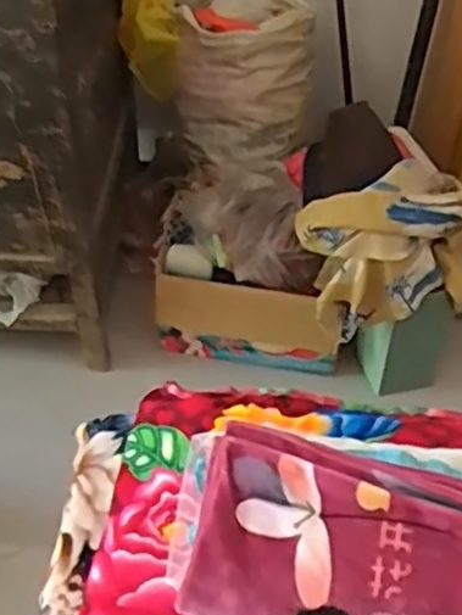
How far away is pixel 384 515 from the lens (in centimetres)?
81.7

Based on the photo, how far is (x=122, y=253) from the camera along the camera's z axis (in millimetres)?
1795

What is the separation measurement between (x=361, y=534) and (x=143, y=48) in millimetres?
1095

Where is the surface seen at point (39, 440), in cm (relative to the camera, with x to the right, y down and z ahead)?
(-45.1, 31.3, 183.4)

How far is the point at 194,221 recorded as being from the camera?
1.698m

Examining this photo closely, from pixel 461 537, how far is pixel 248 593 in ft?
0.723

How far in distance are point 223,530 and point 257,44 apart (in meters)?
1.072

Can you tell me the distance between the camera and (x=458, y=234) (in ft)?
4.917

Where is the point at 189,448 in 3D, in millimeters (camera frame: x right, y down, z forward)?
(-51, 172, 963)

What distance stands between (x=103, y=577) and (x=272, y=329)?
803mm

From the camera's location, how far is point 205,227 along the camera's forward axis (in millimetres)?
1681

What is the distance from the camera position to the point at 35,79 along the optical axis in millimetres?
1199

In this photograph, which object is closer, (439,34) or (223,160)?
(439,34)

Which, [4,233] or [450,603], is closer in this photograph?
[450,603]

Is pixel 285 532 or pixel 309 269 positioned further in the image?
pixel 309 269

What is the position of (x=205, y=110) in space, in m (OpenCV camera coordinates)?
(-0.056, -0.430, 1.687)

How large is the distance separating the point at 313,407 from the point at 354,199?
0.503m

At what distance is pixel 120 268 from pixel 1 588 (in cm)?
111.0

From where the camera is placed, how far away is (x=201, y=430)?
0.990 meters

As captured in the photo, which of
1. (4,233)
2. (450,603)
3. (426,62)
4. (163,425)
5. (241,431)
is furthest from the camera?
(426,62)

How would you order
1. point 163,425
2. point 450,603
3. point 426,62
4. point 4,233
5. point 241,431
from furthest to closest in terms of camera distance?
point 426,62
point 4,233
point 163,425
point 241,431
point 450,603

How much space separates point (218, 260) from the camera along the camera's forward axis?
1.647 m

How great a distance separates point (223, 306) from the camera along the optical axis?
1.653 meters
